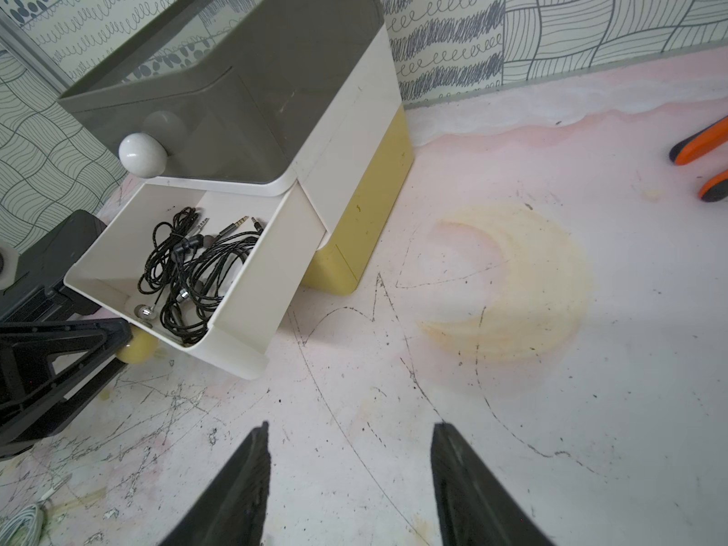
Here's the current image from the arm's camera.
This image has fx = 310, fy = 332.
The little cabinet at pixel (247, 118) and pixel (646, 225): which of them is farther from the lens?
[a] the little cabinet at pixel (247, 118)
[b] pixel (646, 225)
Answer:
[b] pixel (646, 225)
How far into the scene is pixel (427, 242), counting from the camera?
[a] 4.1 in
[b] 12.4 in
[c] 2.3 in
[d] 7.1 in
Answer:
[b] 12.4 in
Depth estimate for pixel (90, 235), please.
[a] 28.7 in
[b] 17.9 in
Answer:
[b] 17.9 in
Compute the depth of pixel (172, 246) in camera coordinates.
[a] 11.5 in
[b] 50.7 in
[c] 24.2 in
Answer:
[a] 11.5 in
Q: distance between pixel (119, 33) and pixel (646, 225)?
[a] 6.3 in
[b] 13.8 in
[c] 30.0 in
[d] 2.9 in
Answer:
[c] 30.0 in
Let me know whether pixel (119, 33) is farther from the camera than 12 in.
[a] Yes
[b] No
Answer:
[a] Yes
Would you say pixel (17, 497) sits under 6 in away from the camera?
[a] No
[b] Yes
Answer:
[a] No
